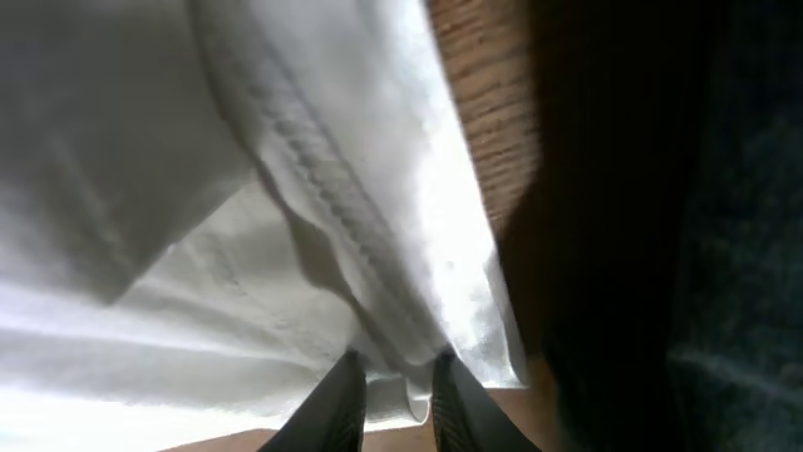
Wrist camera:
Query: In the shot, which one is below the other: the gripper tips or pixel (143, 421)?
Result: pixel (143, 421)
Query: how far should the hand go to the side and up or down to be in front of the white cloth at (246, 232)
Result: left: 1.2 inches, up: 1.4 inches
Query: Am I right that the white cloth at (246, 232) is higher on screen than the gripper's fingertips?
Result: yes
